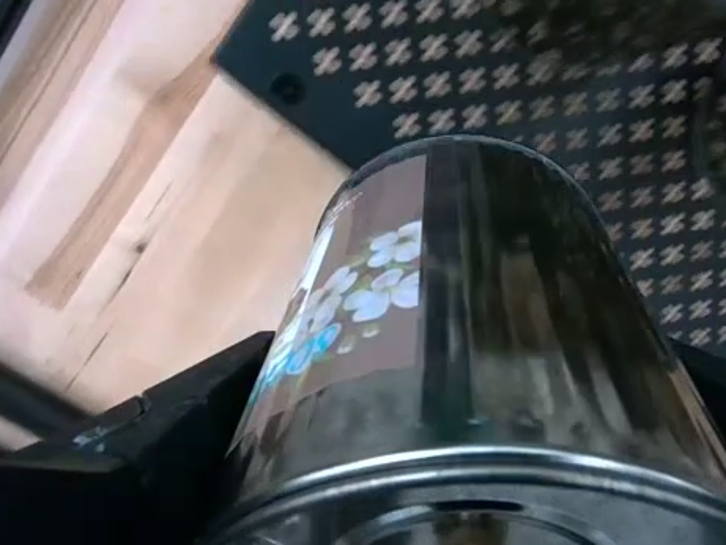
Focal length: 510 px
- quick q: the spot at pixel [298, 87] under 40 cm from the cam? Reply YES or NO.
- YES.
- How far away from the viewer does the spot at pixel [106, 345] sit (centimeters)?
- ~33.9 cm.
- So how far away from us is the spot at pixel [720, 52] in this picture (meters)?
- ~0.160 m.
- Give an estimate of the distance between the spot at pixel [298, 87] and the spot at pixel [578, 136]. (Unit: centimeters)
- ~9.5 cm.
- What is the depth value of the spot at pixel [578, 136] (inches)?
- ~6.6 in.
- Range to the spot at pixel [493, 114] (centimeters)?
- ~16.7 cm.
